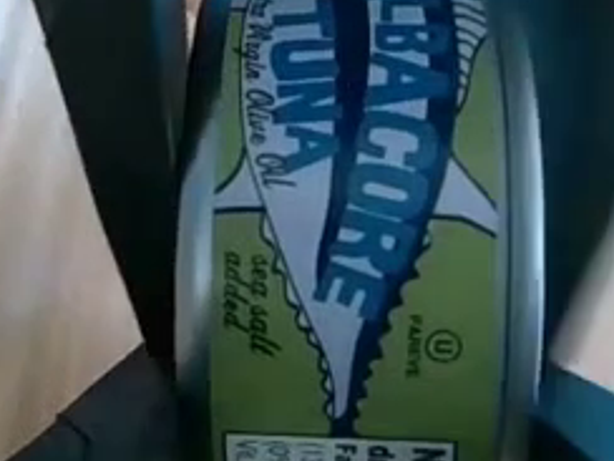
deeper object, the spot at pixel 86,205 vs the spot at pixel 278,197: the spot at pixel 86,205
the spot at pixel 451,406 distance from viewpoint: 0.077 m
the can at 361,260 / the spot at pixel 278,197 distance: 0.010 m
the can at 361,260 depth (from camera): 0.075 m
viewer distance to the spot at pixel 346,162: 0.076 m
Euclidean distance the spot at pixel 189,379 to the spot at pixel 315,56: 0.034 m
distance from the spot at pixel 86,205 to the spot at pixel 346,162: 0.117 m
